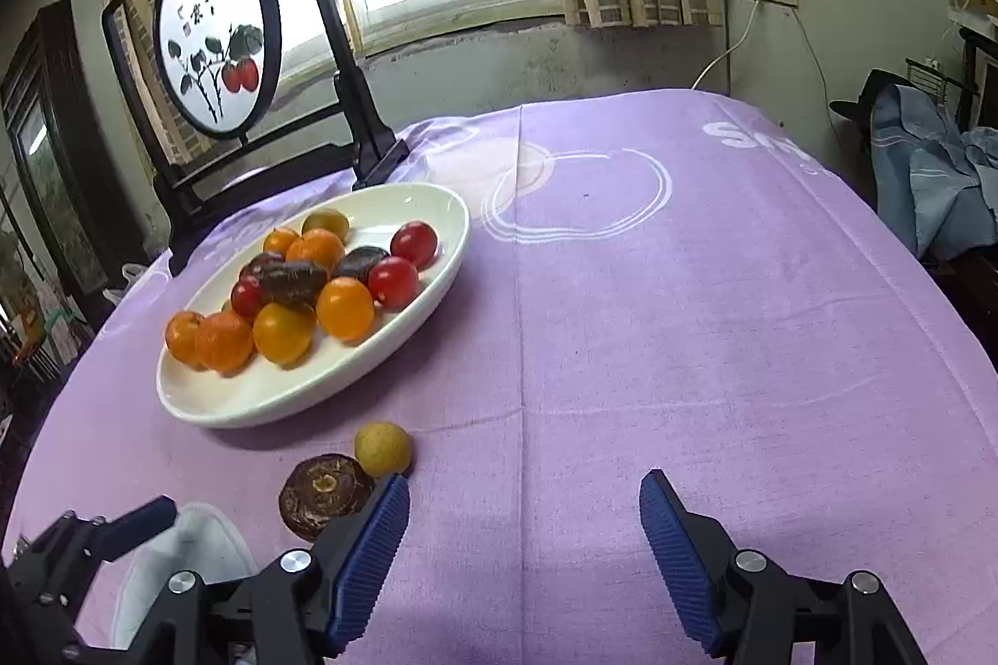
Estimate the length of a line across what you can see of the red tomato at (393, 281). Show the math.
Physical size ≈ 2.9 cm
Opposite edges: (376, 299), (412, 263)
Apparent size = √((412 - 376)² + (299 - 263)²) = 51 px
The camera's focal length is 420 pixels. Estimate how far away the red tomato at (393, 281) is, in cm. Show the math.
Distance from the camera = focal length · physical size / apparent size = 420 · 2.9 / 51 = 23.9 cm
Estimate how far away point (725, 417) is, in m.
0.162
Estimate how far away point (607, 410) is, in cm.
17.8
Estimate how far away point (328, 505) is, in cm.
15.1
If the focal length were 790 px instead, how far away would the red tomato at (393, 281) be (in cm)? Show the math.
Distance from the camera = focal length · physical size / apparent size = 790 · 2.9 / 51 = 44.9 cm
